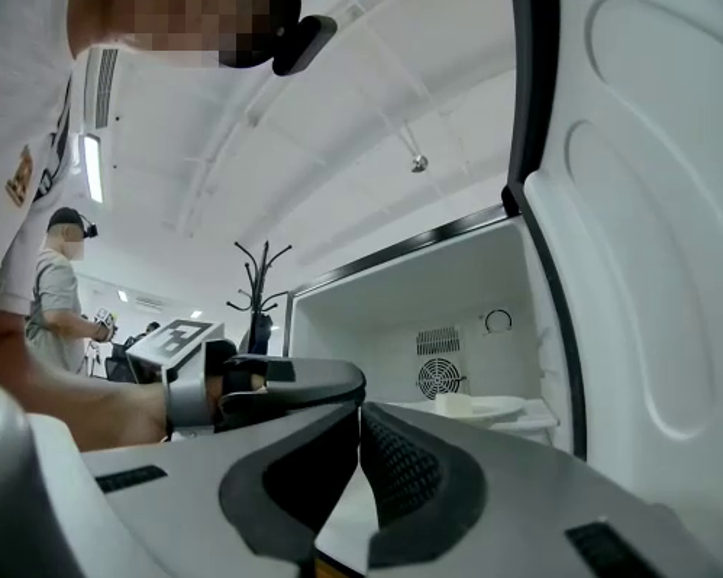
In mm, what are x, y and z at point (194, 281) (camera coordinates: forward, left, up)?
(5004, 4437, 202)

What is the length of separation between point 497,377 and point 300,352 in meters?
0.37

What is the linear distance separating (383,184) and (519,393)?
3869 mm

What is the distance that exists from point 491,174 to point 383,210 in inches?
82.56

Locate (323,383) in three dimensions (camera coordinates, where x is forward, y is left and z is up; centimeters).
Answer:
(16.1, 2.9, -7.3)

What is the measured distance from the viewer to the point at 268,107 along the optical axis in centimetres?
227.2

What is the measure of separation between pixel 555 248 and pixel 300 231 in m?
4.94

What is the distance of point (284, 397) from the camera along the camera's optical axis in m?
0.14

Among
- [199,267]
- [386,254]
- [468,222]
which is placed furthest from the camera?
[199,267]

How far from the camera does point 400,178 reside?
11.497 feet

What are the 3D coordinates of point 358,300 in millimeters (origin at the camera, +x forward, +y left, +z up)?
(413, 5, -22)

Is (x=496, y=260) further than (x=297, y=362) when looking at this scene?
Yes

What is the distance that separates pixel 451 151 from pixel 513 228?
365.7 cm

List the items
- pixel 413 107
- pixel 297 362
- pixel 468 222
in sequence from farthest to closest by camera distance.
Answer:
pixel 413 107 > pixel 468 222 > pixel 297 362

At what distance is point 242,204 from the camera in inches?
152.09

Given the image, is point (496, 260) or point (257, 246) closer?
point (496, 260)

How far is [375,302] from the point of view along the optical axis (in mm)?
414

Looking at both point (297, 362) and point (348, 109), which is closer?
point (297, 362)

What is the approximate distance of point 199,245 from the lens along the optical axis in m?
4.61

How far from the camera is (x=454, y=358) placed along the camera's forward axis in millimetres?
405

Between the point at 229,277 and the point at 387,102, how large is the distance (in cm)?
541.9

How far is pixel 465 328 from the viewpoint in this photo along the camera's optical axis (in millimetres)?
407

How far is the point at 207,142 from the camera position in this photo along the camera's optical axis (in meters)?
2.52
